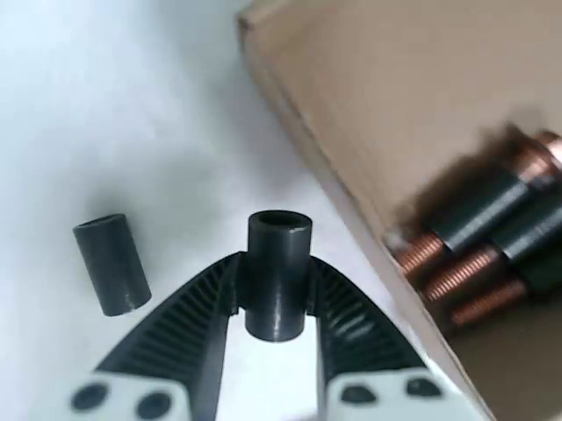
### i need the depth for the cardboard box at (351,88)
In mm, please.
144 mm.

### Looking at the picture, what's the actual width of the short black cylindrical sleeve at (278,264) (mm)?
20 mm.

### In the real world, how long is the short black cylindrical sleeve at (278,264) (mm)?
42 mm.

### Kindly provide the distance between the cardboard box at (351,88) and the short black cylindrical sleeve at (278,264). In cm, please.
7.1 cm.

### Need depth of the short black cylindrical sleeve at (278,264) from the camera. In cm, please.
11.8 cm.

